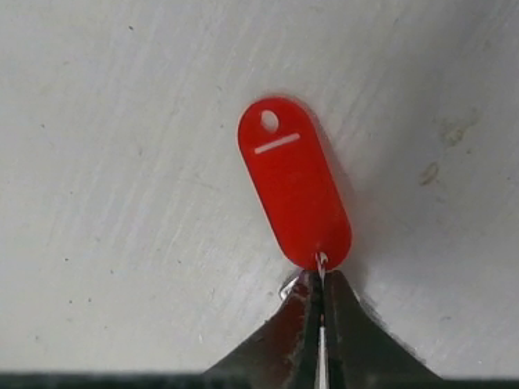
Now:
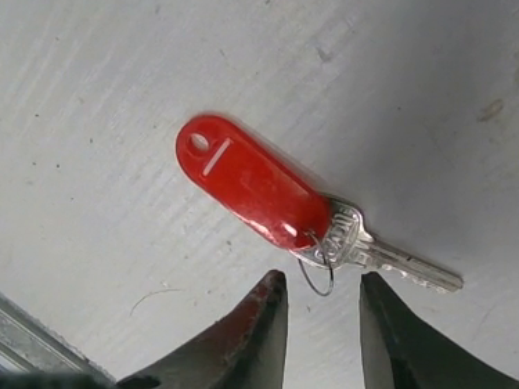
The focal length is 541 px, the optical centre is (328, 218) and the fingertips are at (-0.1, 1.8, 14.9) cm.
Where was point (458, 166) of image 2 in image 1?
[418, 230]
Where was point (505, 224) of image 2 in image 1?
[479, 275]
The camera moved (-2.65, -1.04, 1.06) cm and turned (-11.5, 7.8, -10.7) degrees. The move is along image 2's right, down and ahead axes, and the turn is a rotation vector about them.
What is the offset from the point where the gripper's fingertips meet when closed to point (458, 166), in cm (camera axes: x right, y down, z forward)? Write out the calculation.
Same point in image 1: (418, 230)
Lens distortion: small
Corrected for the turn = (418, 230) rotated by (11.5, -7.8, 10.7) degrees = (351, 131)
Disparity in x = 351 - 458 = -107 px
Pixels from centre = 351 - 328 = 23 px
Depth = (focal length * move right - pixels from centre * move ahead) / disparity = (541 * (-2.65) - 23 * 1.06) / (-107) = (-1433.65 - 24.38) / (-107) = -1458.03 / (-107) = 13.6 cm
Right of the camera = (x - centre x) * depth / focal length = (458 - 328) * 13.6 / 541 = 3.3 cm
Down from the camera = (y - centre y) * depth / focal length = (166 - 218) * 13.6 / 541 = -1.3 cm
Offset = (right, down, depth) - fingertips = (3.3, -1.3, 13.6) - (-0.1, 1.8, 14.9) = (3.4, -3.1, -1.3) cm
Is that point where the fingertips would close? no
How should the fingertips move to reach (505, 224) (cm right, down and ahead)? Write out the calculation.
Same point in image 1: (479, 275)
Lens distortion: small
Corrected for the turn = (479, 275) rotated by (11.5, -7.8, 10.7) degrees = (399, 186)
Disparity in x = 399 - 505 = -106 px
Pixels from centre = 399 - 328 = 71 px
Depth = (focal length * move right - pixels from centre * move ahead) / disparity = (541 * (-2.65) - 71 * 1.06) / (-106) = (-1433.65 - 75.26) / (-106) = -1508.91 / (-106) = 14.2 cm
Right of the camera = (x - centre x) * depth / focal length = (505 - 328) * 14.2 / 541 = 4.6 cm
Down from the camera = (y - centre y) * depth / focal length = (224 - 218) * 14.2 / 541 = 0.2 cm
Offset = (right, down, depth) - fingertips = (4.6, 0.2, 14.2) - (-0.1, 1.8, 14.9) = (4.7, -1.6, -0.7) cm
Is that point where the fingertips would close? maybe
